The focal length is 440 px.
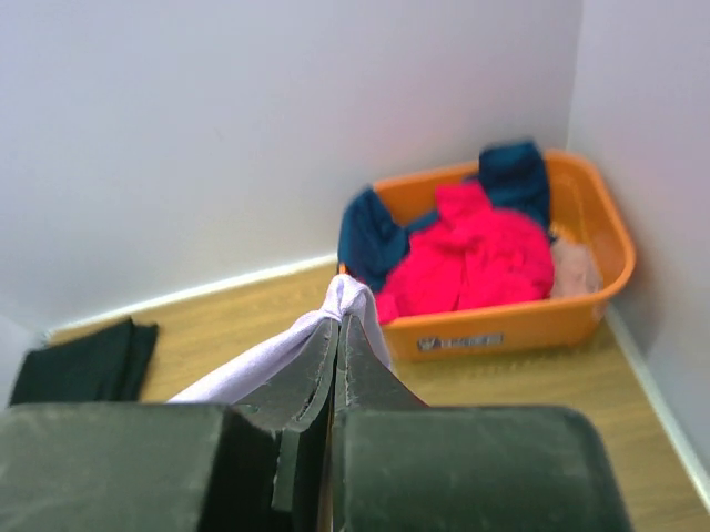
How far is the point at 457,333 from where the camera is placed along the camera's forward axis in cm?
58.8

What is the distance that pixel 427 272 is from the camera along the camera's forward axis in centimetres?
69.7

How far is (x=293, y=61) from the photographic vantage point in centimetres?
59.1

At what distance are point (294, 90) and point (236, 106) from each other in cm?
8.8

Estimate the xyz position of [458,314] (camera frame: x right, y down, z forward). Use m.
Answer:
(0.127, 0.057, 0.551)

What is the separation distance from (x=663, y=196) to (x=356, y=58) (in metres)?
0.421

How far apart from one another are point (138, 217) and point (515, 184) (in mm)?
647

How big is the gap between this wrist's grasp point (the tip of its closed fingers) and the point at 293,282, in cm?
74.5

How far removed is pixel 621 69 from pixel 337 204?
46.3 cm

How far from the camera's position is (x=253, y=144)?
0.685 metres

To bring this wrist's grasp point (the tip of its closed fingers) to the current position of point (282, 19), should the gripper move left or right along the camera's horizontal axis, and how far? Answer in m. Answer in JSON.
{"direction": "left", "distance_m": 0.090}

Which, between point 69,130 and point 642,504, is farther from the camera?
point 69,130

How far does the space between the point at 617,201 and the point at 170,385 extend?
803 millimetres

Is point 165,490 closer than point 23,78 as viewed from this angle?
Yes

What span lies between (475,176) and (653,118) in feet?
0.869

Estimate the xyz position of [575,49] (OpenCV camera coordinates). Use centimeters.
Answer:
(30.8, -31.1, 61.2)

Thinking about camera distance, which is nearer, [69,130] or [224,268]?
[69,130]

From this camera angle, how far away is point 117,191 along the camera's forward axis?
0.726 metres

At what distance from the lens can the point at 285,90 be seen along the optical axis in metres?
0.622

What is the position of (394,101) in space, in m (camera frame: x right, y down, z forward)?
(0.055, -0.250, 0.650)

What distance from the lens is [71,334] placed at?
0.971 metres

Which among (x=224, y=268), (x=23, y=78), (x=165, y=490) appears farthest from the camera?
(x=224, y=268)

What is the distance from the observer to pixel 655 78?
1.522ft

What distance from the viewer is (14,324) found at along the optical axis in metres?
0.972

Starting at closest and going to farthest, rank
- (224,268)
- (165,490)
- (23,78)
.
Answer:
(165,490)
(23,78)
(224,268)

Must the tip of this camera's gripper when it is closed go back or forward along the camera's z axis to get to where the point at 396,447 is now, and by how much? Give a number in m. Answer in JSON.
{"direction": "back", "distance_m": 0.117}

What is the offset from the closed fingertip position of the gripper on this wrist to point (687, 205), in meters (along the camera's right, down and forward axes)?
(0.357, -0.087, 0.312)
